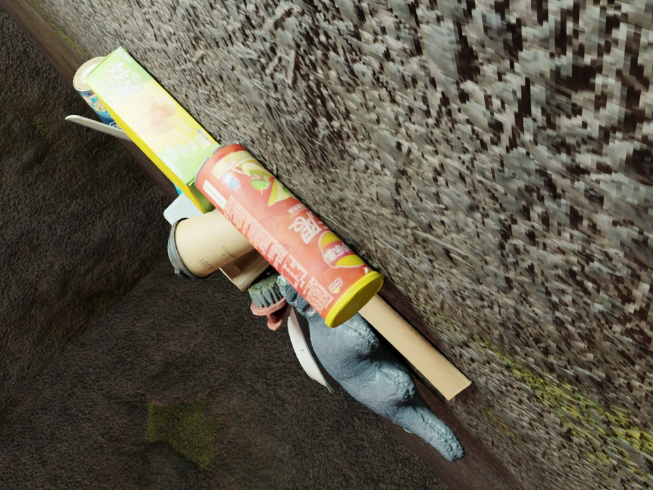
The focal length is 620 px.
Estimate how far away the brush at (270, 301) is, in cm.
94.3
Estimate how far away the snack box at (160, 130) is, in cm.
86.1
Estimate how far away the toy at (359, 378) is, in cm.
90.4
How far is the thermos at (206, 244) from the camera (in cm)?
86.5
